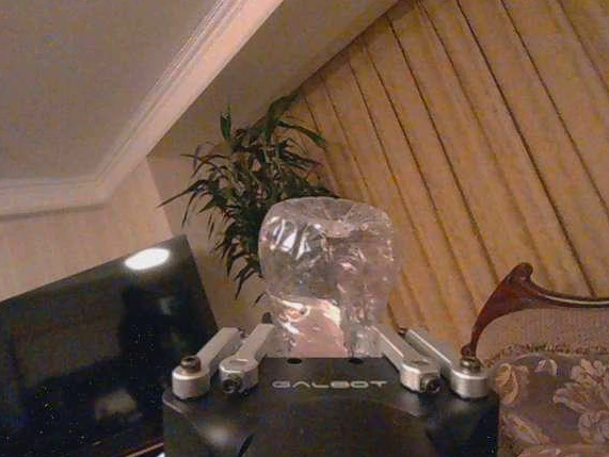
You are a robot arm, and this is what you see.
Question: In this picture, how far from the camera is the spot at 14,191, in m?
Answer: 2.61 m.

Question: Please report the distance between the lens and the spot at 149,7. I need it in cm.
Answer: 171 cm.

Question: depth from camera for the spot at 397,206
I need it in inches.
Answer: 96 in.

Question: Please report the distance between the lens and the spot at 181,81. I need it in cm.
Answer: 221 cm.

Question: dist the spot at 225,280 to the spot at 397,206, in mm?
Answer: 1253 mm.

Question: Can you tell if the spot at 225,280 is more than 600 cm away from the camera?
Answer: Nope.

